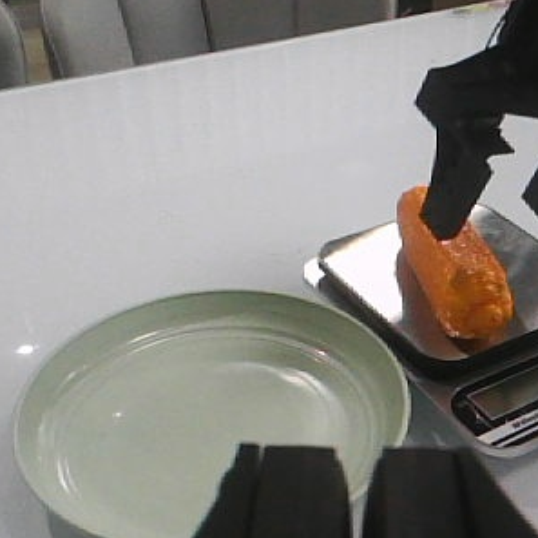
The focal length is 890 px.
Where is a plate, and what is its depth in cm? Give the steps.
Pixel: (134, 417)
Opposite edges: (22, 469), (393, 357)
Span in pixels = sqrt((393 - 22)^2 + (469 - 357)^2) = 388 px
True span ≈ 19.4 cm
Distance from the camera = focal length * true span / span in pixels = 890 * 19.4 / 388 = 44.5 cm
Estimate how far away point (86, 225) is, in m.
0.654
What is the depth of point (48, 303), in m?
0.571
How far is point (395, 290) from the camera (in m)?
0.522
